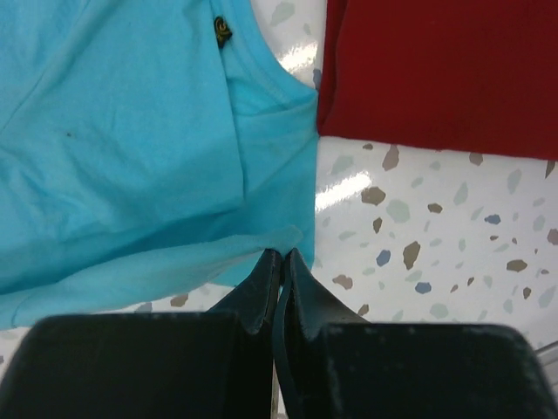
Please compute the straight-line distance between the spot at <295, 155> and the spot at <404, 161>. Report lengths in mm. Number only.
92

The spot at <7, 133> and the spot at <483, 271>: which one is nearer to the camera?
spot at <7, 133>

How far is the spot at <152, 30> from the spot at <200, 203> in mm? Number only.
127

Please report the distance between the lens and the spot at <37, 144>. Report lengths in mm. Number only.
249

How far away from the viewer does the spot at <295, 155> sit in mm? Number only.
268

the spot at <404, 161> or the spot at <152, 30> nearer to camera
spot at <152, 30>

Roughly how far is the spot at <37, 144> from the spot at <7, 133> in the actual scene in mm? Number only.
20

